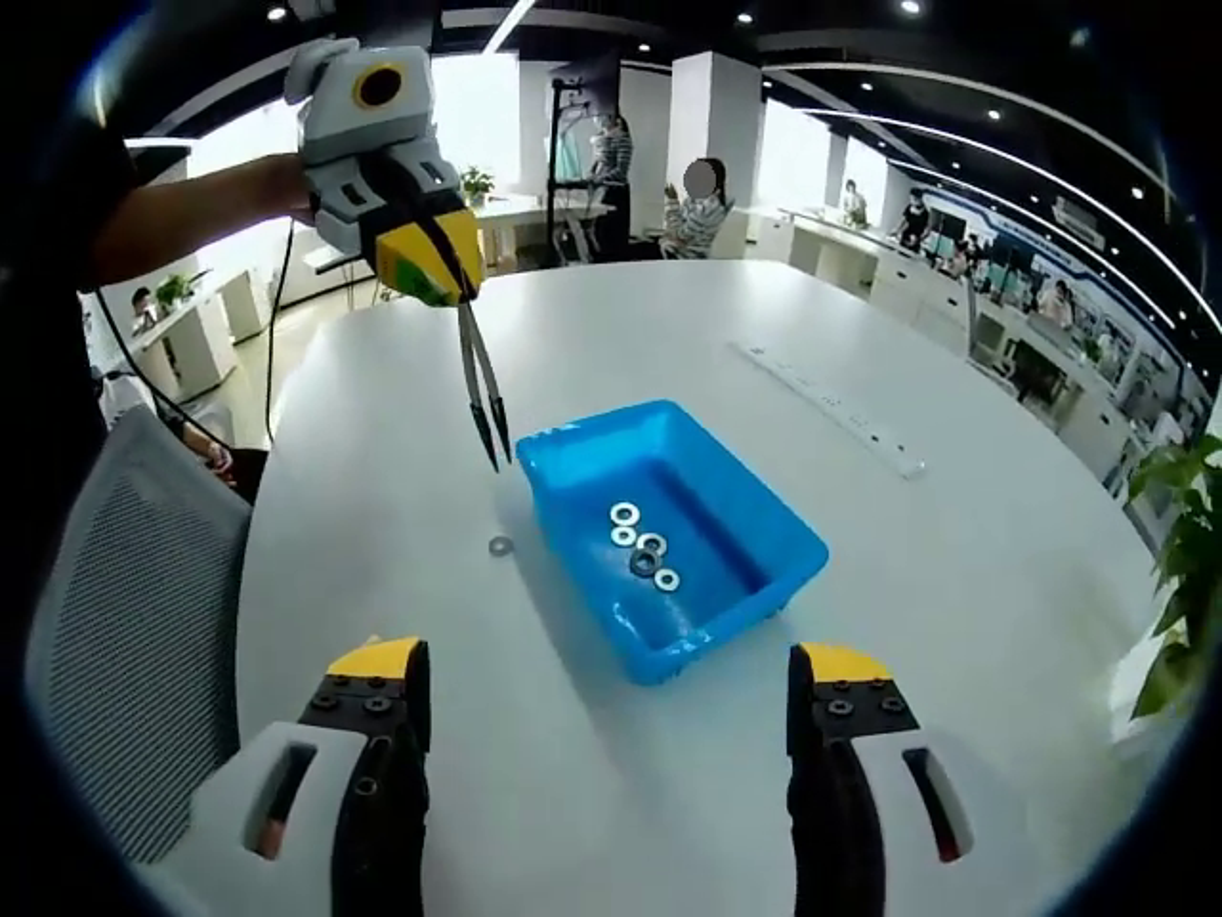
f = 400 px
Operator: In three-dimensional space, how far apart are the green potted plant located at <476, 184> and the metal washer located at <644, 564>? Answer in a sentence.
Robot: The Euclidean distance from the green potted plant located at <476, 184> to the metal washer located at <644, 564> measures 319.5 cm.
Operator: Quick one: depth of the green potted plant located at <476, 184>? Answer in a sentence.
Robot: The photo places the green potted plant located at <476, 184> at a depth of 234.6 cm.
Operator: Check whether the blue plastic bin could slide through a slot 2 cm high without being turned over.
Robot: no
